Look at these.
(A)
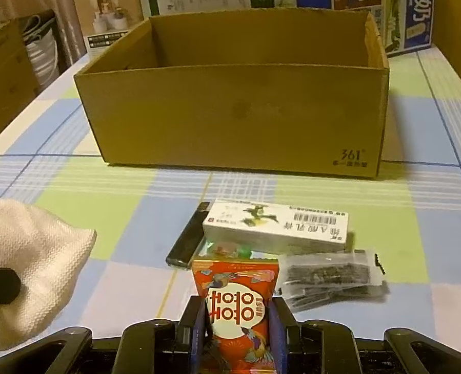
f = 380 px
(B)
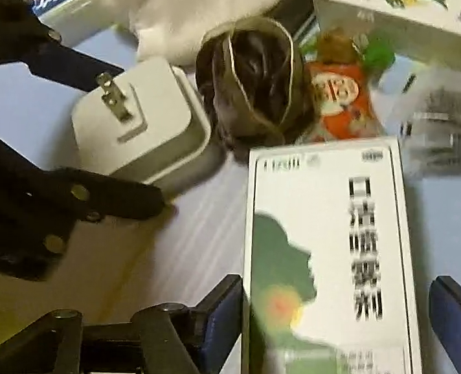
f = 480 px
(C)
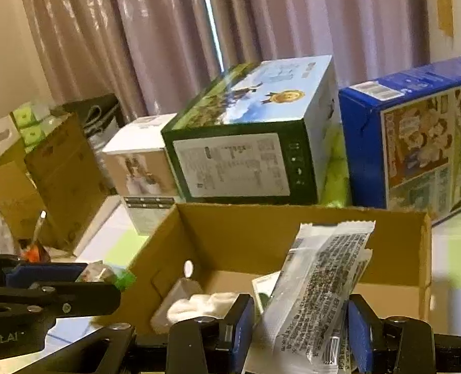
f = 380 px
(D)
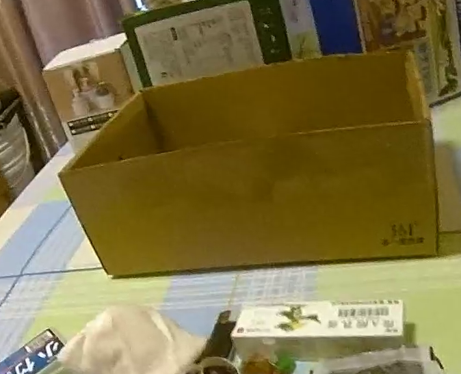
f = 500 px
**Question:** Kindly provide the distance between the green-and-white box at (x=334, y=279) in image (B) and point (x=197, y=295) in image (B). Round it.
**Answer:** roughly 3 in

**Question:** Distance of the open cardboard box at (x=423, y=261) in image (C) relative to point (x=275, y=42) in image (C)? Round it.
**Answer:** roughly 49 in

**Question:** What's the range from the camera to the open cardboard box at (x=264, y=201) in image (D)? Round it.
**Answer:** roughly 17 in

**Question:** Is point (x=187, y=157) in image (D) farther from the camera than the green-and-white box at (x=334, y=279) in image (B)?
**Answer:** yes

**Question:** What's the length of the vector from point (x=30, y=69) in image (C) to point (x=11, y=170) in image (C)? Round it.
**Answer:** roughly 39 in

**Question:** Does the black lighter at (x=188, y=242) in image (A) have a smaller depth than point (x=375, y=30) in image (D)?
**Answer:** yes

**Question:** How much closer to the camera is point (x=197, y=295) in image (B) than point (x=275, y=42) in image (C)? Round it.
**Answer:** 48 in

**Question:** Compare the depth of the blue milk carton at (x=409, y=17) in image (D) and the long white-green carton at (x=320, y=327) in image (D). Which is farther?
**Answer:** the blue milk carton

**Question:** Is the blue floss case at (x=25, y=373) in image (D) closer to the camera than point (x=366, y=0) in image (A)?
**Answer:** yes

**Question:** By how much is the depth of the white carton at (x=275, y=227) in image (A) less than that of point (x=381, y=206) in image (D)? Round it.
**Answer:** 3 in

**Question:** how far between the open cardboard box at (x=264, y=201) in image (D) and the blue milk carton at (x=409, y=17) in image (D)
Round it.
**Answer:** roughly 15 in

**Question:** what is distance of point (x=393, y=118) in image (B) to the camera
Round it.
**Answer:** roughly 8 in

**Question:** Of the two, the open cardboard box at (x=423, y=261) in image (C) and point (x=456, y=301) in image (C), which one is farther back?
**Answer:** point (x=456, y=301) in image (C)

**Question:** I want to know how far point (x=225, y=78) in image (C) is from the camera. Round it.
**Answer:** roughly 26 in

